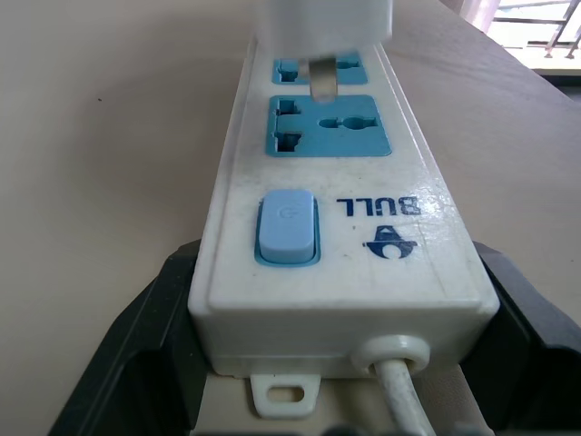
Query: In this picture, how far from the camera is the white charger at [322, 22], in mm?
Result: 63 mm
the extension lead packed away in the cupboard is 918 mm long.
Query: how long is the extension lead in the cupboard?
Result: 918 mm
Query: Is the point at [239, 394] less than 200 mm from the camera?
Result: yes
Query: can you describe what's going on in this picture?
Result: a white power strip with blue sockets and a blue button lies on a pale surface, with black gripper fingers on either side of it. a white object with a metal prong hangs over the sockets, and there's a bright area with railings in the top right corner.
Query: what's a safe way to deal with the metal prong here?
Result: don't touch the bare metal
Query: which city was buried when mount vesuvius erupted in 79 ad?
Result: pompeii was buried by the eruption, along with nearby herculaneum.
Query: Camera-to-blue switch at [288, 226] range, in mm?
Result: 75 mm
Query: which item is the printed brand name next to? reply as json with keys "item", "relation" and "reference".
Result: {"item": "brand name", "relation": "next to", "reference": "blue button"}
